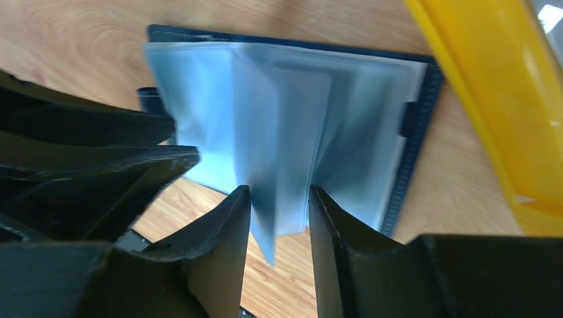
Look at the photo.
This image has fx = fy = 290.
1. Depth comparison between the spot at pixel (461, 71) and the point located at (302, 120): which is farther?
the point located at (302, 120)
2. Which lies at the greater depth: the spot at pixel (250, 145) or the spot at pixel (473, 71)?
the spot at pixel (250, 145)
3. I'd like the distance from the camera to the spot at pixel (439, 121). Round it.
0.12 metres
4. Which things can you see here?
I can see black gripper fingers, a dark-edged holder with pale bluish sleeves, a yellow object and a wooden surface.
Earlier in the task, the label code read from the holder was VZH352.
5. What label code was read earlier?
It was VZH352.
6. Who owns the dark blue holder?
The photo can't tell me who owns it.
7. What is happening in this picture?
Black gripper fingers are reaching down to a dark blue holder with pale plastic sleeves on a wooden surface, and something yellow is off to the right.
